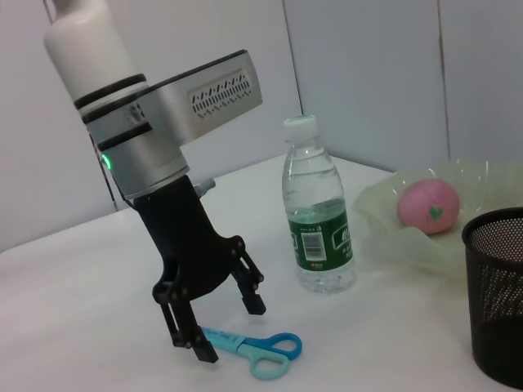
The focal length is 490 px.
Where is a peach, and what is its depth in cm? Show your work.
Pixel: (427, 206)
Edges: (403, 194), (457, 217)
Size in the image = √((457 − 403)² + (217 − 194)²) = 59 px
Physical size ≈ 6.3 cm
Distance from the camera = focal length × physical size / size in the image = 490 × 6.3 / 59 = 52.3 cm
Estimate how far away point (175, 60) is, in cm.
87.9
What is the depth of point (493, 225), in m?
0.38
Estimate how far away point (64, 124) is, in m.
0.83
